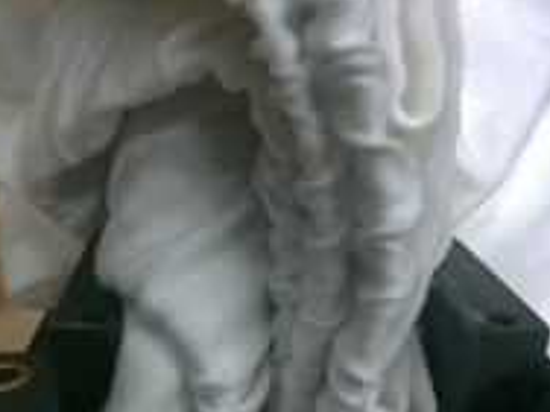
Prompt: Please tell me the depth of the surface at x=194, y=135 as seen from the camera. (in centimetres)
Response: About 8.6cm.

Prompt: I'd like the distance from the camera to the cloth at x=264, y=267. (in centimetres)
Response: About 8.4cm.

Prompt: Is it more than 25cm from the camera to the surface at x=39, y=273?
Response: Nope.

